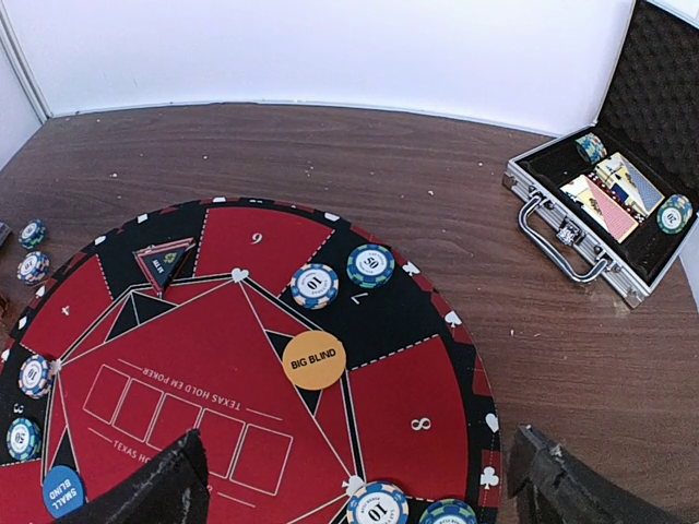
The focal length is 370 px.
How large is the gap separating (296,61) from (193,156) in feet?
0.65

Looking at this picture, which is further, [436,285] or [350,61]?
[350,61]

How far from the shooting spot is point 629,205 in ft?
1.15

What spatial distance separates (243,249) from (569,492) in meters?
0.33

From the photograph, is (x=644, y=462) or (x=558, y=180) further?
(x=558, y=180)

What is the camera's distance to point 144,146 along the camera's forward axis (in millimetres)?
459

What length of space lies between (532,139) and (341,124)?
265 millimetres

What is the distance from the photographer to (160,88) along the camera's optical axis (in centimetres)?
53.6

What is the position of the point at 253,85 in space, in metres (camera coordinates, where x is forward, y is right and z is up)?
(0.515, -0.155, 0.267)

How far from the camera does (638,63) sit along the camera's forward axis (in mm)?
324

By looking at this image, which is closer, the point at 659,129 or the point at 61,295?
the point at 61,295

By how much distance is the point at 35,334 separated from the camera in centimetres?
27.9

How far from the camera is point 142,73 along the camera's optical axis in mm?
514

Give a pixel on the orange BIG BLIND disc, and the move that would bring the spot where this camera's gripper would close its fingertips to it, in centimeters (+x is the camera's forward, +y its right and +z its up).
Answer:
(314, 360), offset (18.0, -3.2, -2.2)

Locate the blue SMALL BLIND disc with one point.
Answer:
[63, 491]

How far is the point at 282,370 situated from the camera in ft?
0.89

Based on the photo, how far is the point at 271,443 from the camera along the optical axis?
0.777ft

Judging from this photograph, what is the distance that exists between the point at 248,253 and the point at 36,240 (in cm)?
30.8

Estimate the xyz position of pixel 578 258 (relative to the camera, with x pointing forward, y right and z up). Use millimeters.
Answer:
(334, 230, 1)
